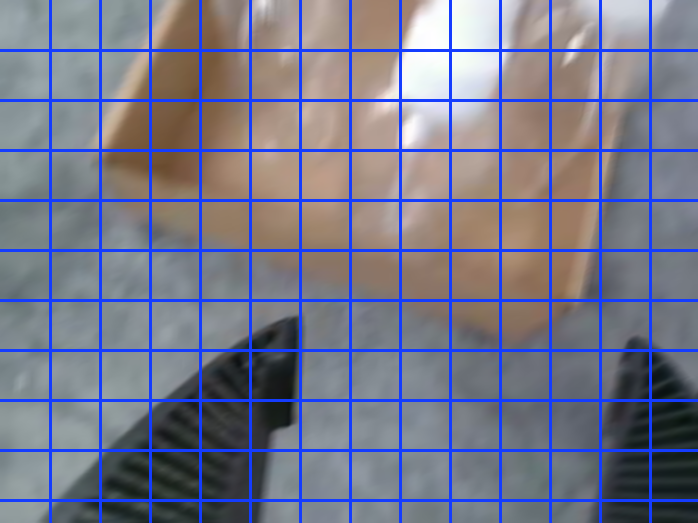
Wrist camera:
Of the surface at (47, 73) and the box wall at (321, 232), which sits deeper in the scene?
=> surface at (47, 73)
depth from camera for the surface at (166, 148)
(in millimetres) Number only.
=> 279
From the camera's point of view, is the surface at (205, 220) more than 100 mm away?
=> yes
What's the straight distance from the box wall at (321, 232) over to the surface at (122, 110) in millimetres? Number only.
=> 83
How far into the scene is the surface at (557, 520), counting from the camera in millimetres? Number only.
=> 241
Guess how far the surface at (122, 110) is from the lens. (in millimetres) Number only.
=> 244
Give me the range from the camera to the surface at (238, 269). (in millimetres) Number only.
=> 267
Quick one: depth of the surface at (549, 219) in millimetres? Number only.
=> 274
